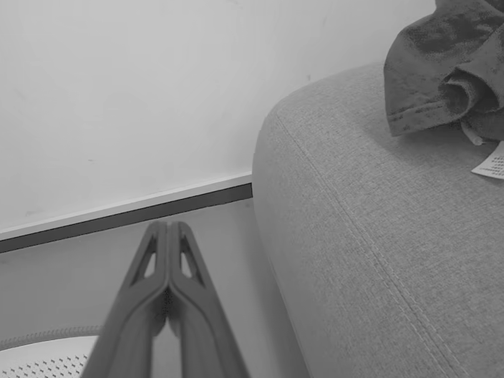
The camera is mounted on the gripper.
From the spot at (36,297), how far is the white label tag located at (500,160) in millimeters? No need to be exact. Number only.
788
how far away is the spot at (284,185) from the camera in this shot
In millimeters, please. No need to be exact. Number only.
394
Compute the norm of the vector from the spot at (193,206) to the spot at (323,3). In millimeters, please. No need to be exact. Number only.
484
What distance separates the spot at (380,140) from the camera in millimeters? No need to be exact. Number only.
336
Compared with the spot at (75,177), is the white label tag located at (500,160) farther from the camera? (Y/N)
N.
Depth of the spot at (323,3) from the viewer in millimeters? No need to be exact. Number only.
663
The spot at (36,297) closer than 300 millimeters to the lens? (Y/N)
N.
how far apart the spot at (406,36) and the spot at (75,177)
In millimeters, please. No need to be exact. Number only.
679
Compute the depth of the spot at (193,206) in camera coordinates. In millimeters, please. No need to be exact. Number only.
841
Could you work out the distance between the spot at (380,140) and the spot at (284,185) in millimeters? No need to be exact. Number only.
102
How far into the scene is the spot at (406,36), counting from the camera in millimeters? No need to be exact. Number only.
296
